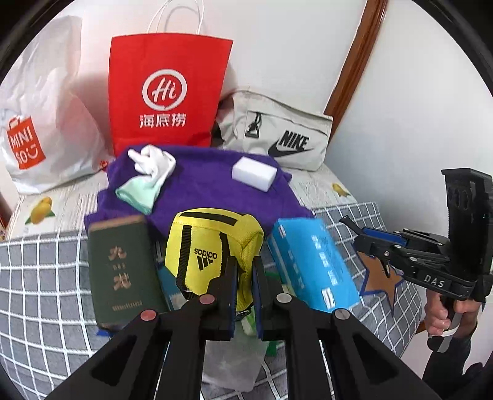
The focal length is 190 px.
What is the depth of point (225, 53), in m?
0.26
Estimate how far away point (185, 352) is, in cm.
4.4
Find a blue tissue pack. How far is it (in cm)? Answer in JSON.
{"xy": [311, 265], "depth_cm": 23.0}
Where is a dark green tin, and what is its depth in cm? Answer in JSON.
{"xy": [119, 271], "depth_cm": 15.3}
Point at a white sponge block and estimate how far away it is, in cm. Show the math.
Pixel: (254, 174)
Edges: (234, 165), (273, 181)
Apparent size = √((273 - 234)² + (181 - 165)²) = 42 px
Real size ≈ 8.6 cm
Distance from the camera = focal length · real size / apparent size = 190 · 8.6 / 42 = 38.9 cm
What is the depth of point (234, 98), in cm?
38.0
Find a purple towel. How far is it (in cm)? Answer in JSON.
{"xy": [216, 188], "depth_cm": 35.8}
